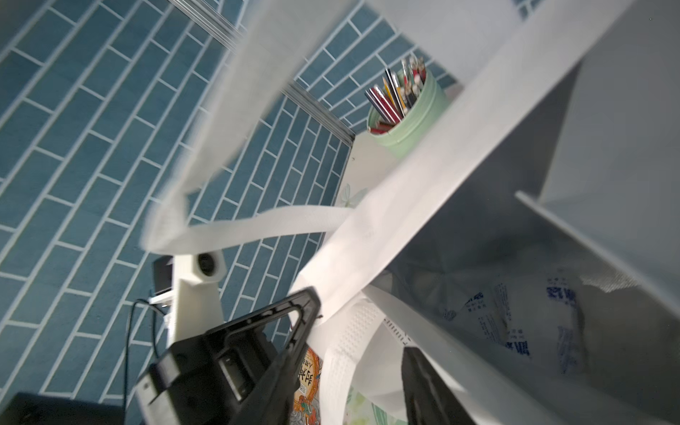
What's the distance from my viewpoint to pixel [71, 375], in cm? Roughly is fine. 41 cm from the camera.
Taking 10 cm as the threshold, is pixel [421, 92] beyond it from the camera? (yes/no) yes
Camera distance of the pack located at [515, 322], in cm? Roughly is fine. 23 cm, roughly.
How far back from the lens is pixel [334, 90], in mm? 666 mm or so.
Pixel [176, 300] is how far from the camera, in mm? 178 mm or so.
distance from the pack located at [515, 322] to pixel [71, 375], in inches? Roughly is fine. My estimate is 27 in.
